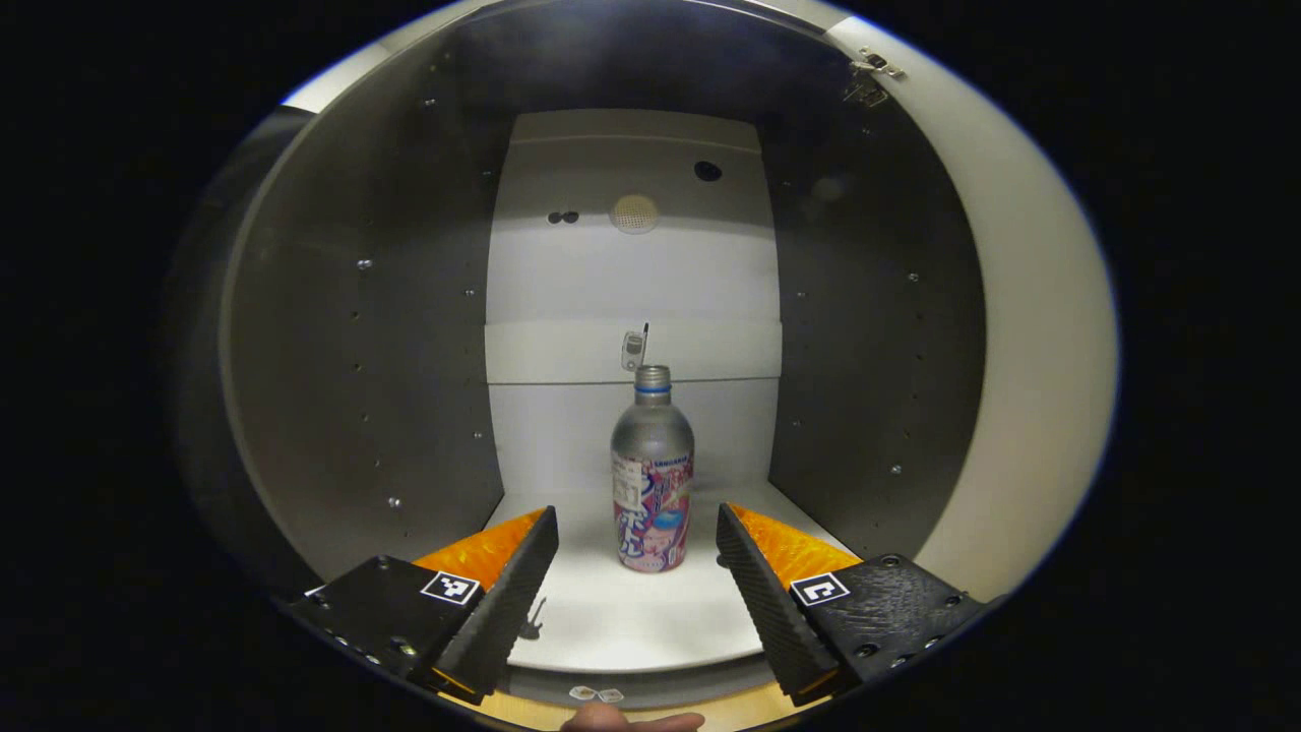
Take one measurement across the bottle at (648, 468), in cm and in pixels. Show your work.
True span ≈ 5.6 cm
Edges: (611, 468), (693, 468)
Span in pixels = 693 − 611 = 82 px
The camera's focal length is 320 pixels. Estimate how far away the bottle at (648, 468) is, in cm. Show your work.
Depth = focal length × true span / span in pixels = 320 × 5.6 / 82 = 21.9 cm
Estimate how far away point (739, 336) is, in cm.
35.2
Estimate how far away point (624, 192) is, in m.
0.331
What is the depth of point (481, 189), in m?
0.263
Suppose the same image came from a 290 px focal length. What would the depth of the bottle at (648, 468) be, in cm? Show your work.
Depth = focal length × true span / span in pixels = 290 × 5.6 / 82 = 19.8 cm
